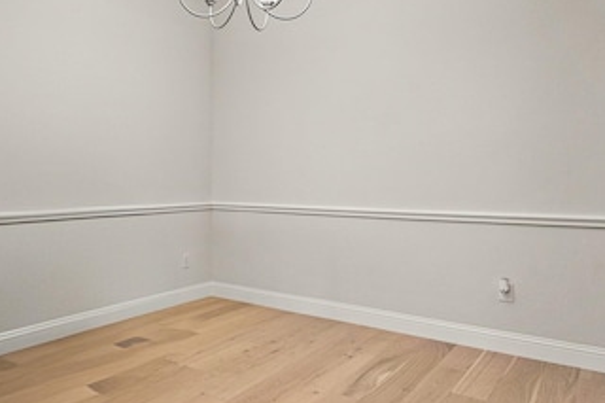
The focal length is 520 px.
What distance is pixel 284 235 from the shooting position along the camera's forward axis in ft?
13.6

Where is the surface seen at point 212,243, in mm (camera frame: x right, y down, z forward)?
(-815, 362, 4498)

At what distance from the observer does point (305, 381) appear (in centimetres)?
277

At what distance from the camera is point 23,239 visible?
2905 millimetres

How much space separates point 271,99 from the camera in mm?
4135

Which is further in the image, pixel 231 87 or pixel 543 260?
pixel 231 87

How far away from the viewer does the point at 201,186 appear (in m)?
4.37

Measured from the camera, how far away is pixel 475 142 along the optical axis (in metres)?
3.44

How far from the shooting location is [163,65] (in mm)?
3910

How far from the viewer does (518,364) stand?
322 centimetres

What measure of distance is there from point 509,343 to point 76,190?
2.83m

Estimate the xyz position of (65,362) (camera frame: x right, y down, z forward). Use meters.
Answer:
(-1.35, 0.91, 2.76)

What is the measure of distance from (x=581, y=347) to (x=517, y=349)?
31 centimetres

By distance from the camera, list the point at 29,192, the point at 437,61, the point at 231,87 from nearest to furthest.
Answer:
the point at 29,192 → the point at 437,61 → the point at 231,87

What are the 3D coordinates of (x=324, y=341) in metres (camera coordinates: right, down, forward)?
(0.10, 0.88, 3.42)

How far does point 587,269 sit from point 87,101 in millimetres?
3143

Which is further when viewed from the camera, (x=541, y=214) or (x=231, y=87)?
(x=231, y=87)

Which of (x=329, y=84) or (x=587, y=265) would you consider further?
(x=329, y=84)

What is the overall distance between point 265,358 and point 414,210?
1381mm

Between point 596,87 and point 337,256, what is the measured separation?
1.84 metres

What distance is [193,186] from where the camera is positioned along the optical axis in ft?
14.1

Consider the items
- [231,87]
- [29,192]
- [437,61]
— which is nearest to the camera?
[29,192]

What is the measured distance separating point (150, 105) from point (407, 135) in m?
1.87
